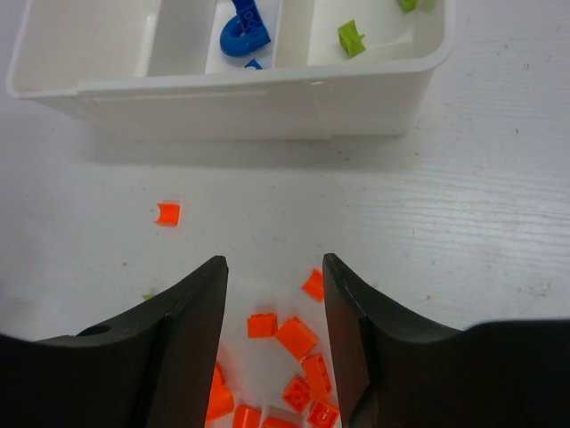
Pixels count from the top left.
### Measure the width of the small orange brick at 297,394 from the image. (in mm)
16 millimeters

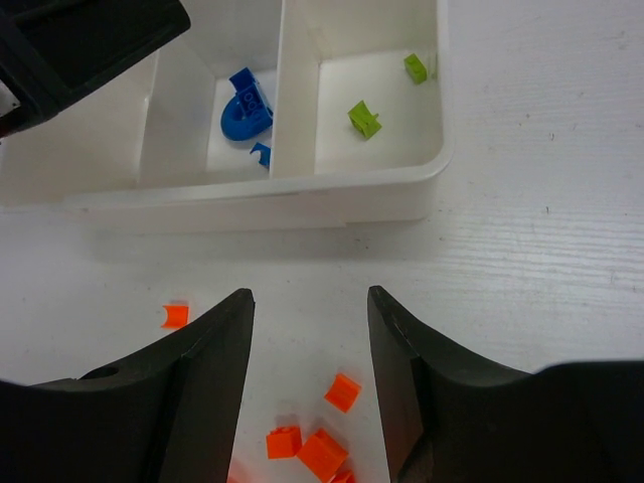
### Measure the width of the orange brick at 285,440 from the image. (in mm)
20 millimeters

